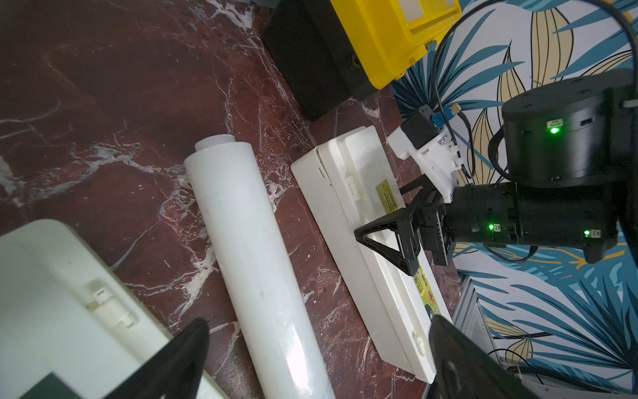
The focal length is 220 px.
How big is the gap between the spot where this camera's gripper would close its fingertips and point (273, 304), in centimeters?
13.4

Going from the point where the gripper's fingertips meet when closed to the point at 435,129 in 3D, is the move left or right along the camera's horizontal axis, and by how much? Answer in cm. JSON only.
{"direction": "right", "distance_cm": 11.6}

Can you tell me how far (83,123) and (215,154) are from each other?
0.117 m

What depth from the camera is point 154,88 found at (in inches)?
9.32

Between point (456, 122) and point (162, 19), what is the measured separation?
2.000ft

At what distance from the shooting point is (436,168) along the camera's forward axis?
0.233 metres

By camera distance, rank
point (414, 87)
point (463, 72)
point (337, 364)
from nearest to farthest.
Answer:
point (337, 364) < point (463, 72) < point (414, 87)

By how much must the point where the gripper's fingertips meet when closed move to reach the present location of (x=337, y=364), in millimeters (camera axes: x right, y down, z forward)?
(27, 173, 225)

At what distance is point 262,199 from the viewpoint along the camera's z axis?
0.228 metres

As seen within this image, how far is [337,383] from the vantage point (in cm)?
31.4

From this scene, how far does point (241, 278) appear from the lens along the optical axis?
0.686 feet

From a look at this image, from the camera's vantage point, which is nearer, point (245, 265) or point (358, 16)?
point (245, 265)

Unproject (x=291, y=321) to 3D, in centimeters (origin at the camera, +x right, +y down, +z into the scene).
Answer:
(-2.6, 11.5, 22.3)

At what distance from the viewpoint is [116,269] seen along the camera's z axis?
193 mm

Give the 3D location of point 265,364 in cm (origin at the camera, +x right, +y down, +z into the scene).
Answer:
(-5.0, 14.8, 21.3)

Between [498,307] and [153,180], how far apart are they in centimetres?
87.2

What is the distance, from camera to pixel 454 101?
552mm

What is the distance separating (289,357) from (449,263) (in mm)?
182

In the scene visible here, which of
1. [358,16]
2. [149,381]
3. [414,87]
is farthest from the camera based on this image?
[414,87]

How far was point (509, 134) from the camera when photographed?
7.05 inches

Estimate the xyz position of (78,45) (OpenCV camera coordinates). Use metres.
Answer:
(-0.220, -0.132, 0.204)

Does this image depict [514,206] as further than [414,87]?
No

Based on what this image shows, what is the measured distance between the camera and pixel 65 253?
0.408 ft

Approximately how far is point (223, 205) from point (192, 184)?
3.9 centimetres

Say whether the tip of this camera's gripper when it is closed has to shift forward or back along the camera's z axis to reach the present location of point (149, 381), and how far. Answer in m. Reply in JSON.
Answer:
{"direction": "back", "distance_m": 0.033}

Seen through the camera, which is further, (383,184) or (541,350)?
(541,350)

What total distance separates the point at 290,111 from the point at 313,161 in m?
0.112
